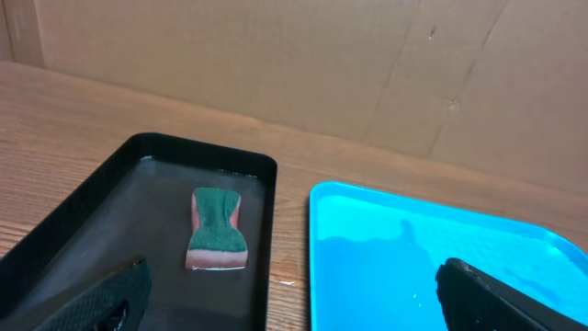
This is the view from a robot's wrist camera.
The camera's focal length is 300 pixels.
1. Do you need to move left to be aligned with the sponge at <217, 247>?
yes
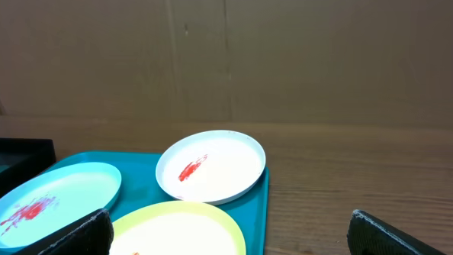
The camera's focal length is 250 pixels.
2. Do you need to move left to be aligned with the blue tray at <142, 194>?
yes
